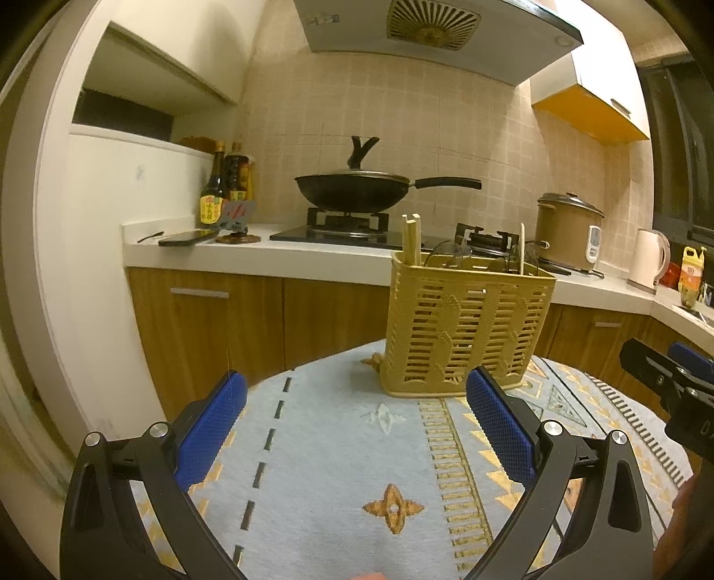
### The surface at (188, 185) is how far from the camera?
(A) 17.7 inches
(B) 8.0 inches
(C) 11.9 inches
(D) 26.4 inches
(D) 26.4 inches

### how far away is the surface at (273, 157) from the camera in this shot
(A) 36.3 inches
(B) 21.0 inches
(A) 36.3 inches

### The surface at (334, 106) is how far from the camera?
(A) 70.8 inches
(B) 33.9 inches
(B) 33.9 inches

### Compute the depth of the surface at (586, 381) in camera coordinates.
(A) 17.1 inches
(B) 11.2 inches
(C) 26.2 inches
(B) 11.2 inches

